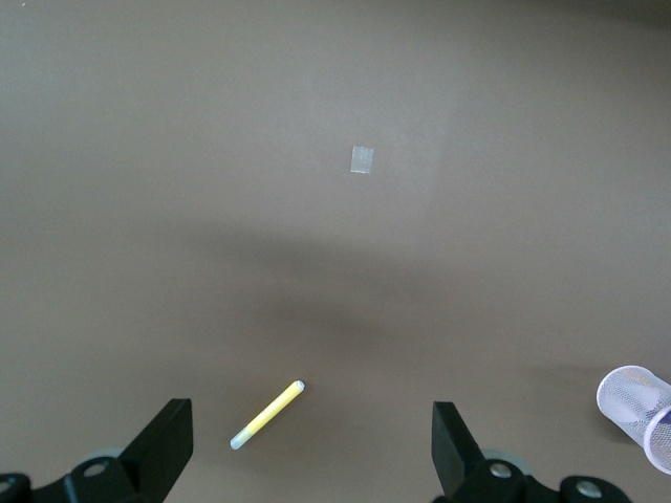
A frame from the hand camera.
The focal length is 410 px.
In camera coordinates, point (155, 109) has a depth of 48 cm.
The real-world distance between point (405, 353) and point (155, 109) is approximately 43 cm.
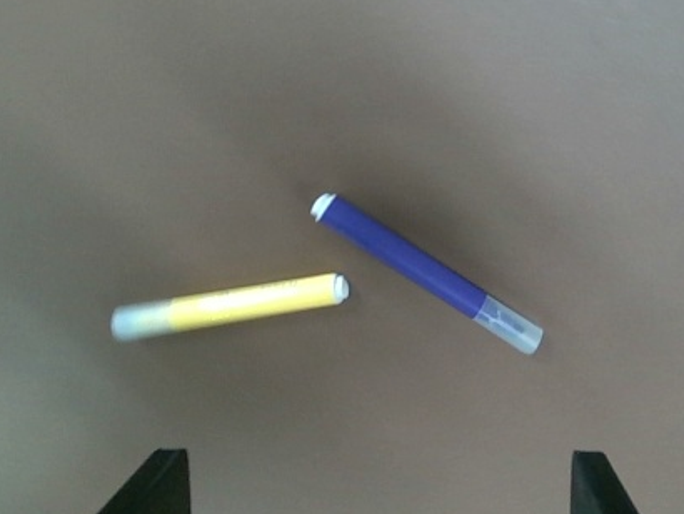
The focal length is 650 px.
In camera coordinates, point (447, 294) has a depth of 32 cm.
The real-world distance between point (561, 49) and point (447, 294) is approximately 13 cm.
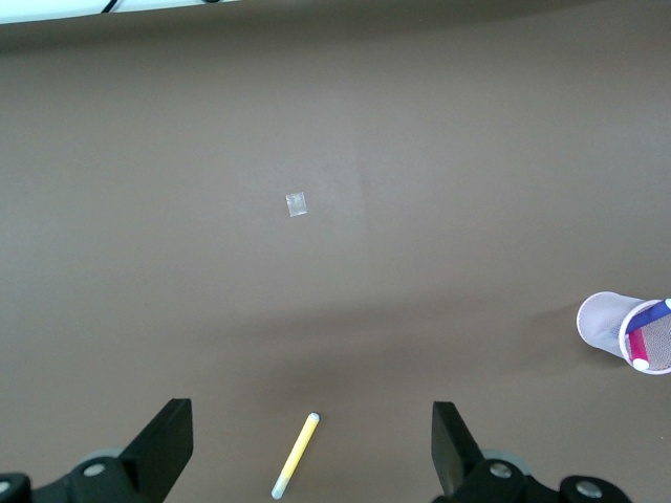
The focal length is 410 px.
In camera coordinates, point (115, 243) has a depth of 56 cm.
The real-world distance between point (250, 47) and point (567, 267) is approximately 53 cm.
